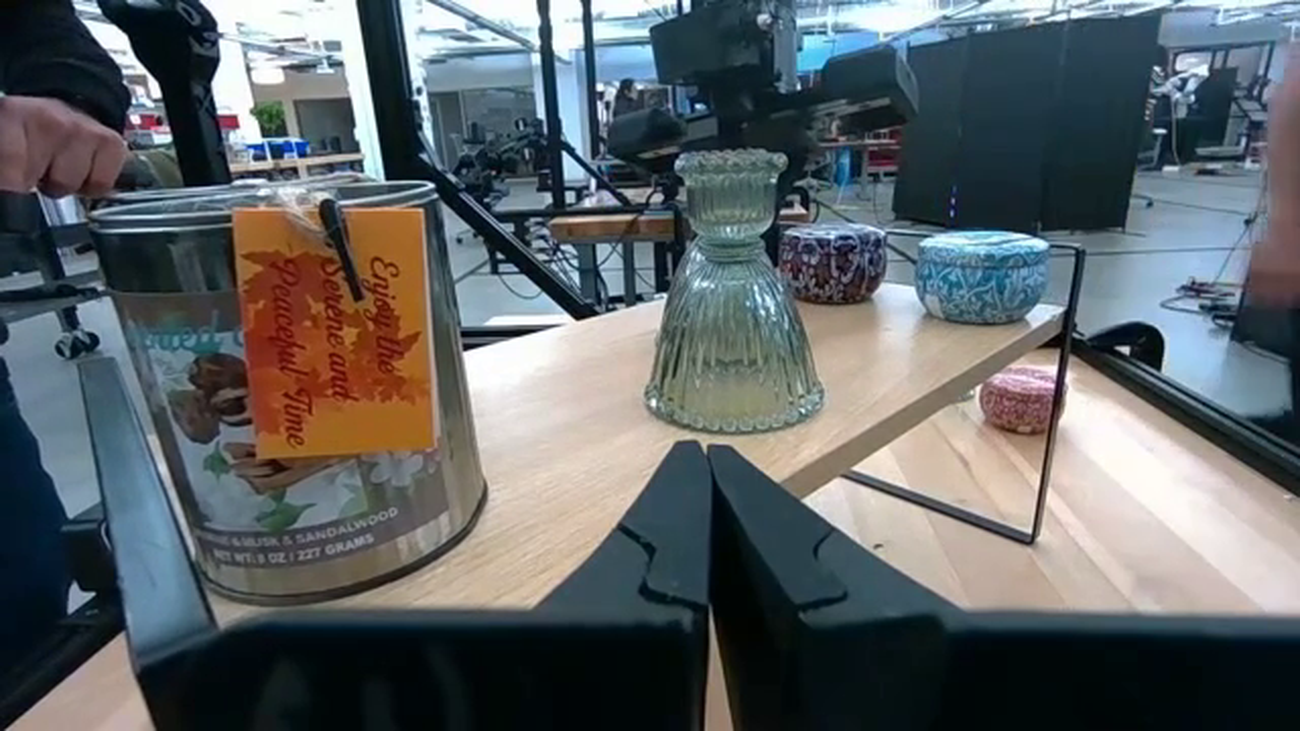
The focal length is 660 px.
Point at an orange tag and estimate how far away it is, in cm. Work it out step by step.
Location: (340, 352)
Opposite edges: (330, 247), (342, 454)
Span in the image = √((342 - 330)² + (454 - 247)²) = 207 px
Physical span ≈ 4.2 cm
Depth = focal length · physical span / span in the image = 660 · 4.2 / 207 = 13.4 cm
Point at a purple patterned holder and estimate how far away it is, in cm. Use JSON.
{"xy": [833, 254], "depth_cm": 38.9}
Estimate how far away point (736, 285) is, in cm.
24.0
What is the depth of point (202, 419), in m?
0.139
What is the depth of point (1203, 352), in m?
3.240
